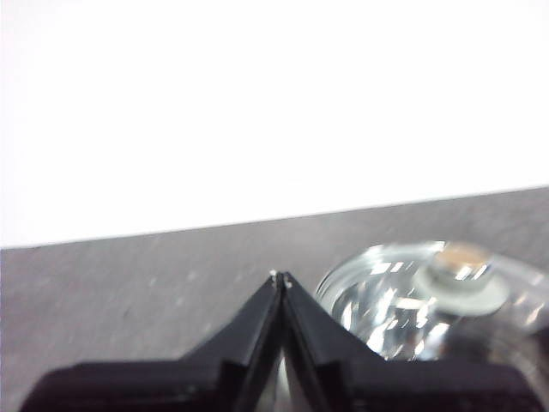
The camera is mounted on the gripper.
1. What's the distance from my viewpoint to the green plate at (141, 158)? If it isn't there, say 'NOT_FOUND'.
NOT_FOUND
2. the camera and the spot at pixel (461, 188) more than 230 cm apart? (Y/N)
N
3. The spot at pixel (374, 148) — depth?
86.7 cm
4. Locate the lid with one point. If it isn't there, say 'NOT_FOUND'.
(430, 291)
